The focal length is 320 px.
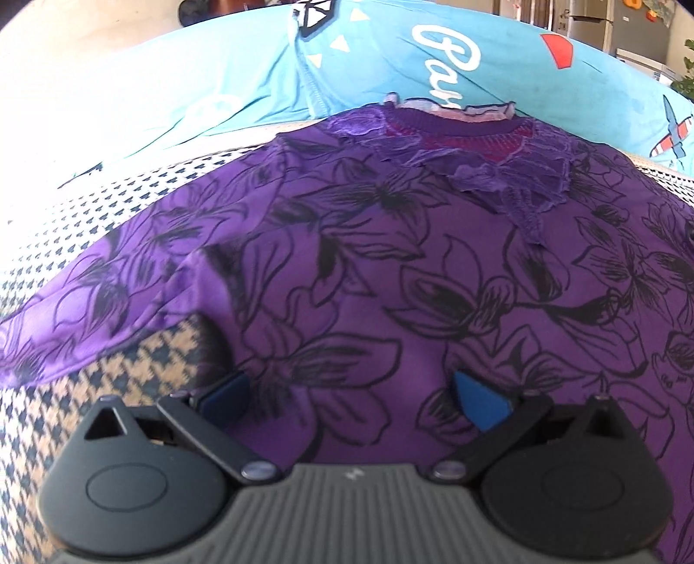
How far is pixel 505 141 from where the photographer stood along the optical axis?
28.9cm

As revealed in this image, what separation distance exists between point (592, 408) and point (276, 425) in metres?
0.114

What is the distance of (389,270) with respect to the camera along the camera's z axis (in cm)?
17.9

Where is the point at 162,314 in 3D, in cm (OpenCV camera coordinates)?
(-11.5, 0.9, 17.0)

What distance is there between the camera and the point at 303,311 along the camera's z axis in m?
0.166

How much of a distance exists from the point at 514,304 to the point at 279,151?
22.9 cm

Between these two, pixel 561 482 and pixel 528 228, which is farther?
pixel 528 228

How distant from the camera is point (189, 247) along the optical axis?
7.62 inches

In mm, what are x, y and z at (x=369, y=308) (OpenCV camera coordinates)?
(8, 4, 163)

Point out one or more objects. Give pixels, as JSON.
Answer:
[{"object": "houndstooth-woven cover", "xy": [57, 243]}]

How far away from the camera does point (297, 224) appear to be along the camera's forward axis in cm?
20.0

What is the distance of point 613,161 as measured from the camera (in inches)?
10.26

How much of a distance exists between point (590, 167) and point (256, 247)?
343 millimetres

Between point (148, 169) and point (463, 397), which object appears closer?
point (463, 397)

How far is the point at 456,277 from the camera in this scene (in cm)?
18.1

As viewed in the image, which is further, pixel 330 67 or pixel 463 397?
pixel 330 67

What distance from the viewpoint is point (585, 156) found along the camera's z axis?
10.58 inches

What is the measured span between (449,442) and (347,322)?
0.074 metres
